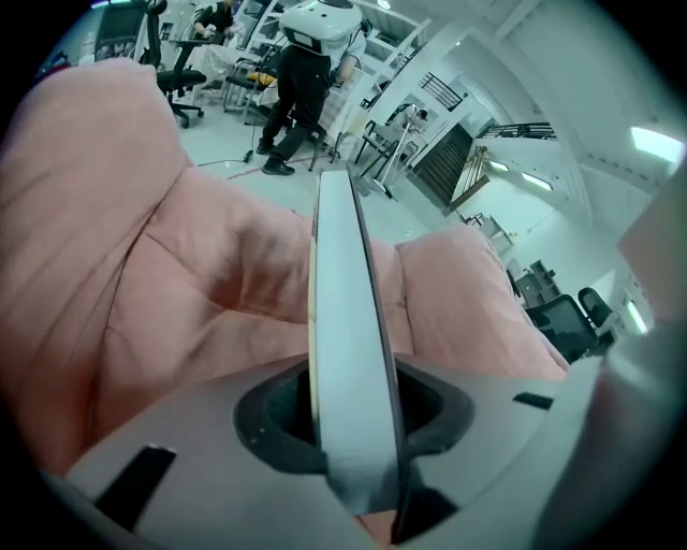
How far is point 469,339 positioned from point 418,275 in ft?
0.415

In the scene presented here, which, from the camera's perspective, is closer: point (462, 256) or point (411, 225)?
point (462, 256)

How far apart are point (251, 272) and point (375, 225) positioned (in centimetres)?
134.9

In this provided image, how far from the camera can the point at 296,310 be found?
6.76 inches

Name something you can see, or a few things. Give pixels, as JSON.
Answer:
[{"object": "book", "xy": [342, 269]}]

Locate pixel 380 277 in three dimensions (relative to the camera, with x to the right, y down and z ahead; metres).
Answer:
(0.056, 0.006, 0.260)

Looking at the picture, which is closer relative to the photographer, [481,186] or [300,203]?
[300,203]

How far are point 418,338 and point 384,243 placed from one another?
18.2 centimetres

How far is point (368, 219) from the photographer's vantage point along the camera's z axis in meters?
1.361

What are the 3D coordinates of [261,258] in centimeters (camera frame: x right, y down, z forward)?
(-9.0, -1.7, 16.1)

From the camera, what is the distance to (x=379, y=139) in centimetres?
167.6

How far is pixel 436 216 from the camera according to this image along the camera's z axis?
7.510ft

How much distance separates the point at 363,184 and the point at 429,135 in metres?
3.415

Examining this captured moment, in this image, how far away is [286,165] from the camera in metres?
1.003

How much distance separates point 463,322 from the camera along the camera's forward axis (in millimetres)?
182

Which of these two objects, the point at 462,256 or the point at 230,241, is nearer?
the point at 230,241

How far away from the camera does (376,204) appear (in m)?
1.635

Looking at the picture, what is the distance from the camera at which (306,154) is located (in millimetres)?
1396
